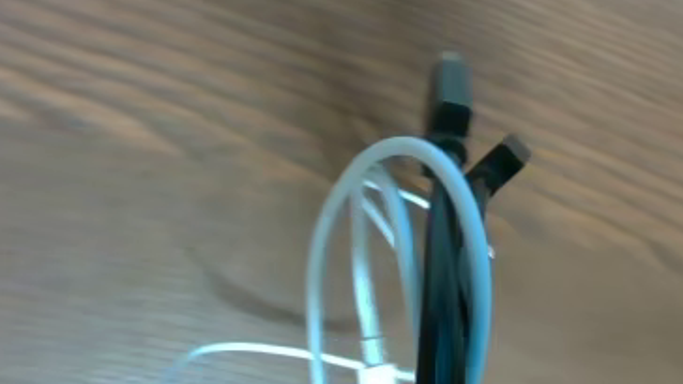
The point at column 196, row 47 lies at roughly 11.7 in from the camera.
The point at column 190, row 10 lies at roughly 11.8 in from the camera.
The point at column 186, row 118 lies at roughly 11.5 in from the camera.
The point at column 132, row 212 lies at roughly 11.2 in from the camera.
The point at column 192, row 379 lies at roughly 10.9 in from the camera.
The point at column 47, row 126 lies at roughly 11.2 in from the camera.
